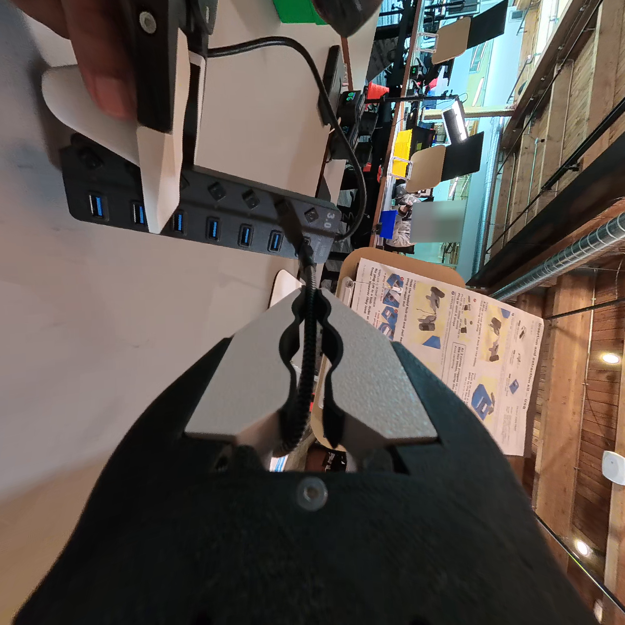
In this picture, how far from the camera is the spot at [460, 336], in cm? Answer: 46.5 cm.
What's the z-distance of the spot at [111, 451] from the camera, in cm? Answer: 23.5 cm.
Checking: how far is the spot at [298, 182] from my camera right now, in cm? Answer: 50.4 cm.
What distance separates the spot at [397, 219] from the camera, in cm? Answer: 221.3 cm.
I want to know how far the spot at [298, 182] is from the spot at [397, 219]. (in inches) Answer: 76.4 in.
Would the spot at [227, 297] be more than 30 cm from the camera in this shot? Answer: Yes.
